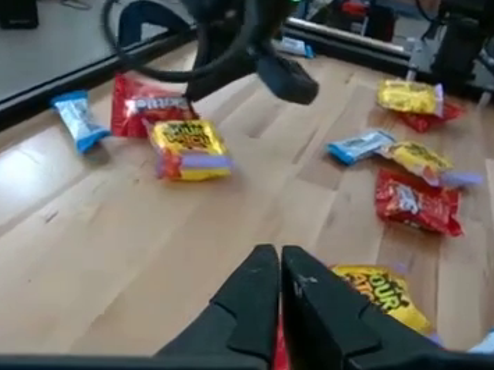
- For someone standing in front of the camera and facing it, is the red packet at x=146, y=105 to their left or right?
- Right
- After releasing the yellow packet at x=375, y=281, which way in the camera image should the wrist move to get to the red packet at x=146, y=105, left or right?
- Left
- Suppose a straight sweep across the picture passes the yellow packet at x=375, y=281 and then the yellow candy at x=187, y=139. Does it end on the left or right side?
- Left
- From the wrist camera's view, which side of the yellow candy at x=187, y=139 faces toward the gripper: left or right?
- Right
